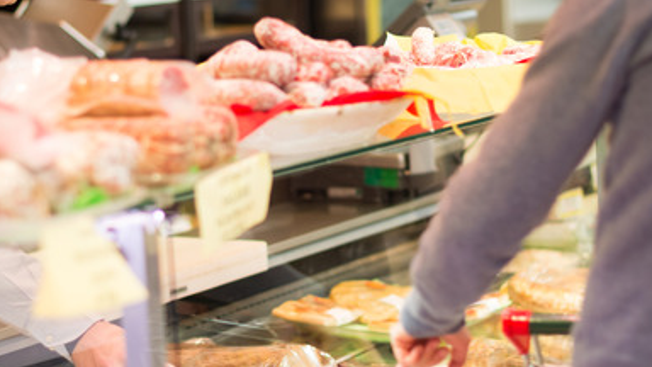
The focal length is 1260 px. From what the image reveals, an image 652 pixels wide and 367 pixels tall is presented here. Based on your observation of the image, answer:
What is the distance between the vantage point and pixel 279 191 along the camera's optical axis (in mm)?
2622

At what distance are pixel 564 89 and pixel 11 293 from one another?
87 cm

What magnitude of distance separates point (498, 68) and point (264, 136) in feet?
1.90

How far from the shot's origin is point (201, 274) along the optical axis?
2018 millimetres

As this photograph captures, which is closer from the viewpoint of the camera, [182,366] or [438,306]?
[438,306]

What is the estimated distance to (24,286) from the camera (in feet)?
5.47

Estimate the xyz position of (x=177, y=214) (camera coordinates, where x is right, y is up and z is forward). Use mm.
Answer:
(-164, -35, 1387)

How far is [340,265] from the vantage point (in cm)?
292

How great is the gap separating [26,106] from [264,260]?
96cm

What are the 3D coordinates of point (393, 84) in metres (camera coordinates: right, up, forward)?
(0.10, 0.14, 1.80)

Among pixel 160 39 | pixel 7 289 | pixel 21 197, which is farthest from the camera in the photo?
pixel 160 39

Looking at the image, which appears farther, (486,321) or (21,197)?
(486,321)

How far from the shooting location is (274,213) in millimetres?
2623

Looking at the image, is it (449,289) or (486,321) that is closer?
(449,289)

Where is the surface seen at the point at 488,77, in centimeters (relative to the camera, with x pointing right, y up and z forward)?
(25, 16, 192)

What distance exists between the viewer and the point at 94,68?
135 centimetres

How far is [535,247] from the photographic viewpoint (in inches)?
125

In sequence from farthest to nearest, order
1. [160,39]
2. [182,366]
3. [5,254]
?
[160,39] > [182,366] > [5,254]

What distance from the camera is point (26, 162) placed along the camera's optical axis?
118 centimetres

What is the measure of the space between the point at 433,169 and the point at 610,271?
1.54 meters

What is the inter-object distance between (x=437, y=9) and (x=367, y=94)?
1.77 meters

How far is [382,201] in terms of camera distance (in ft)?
9.11
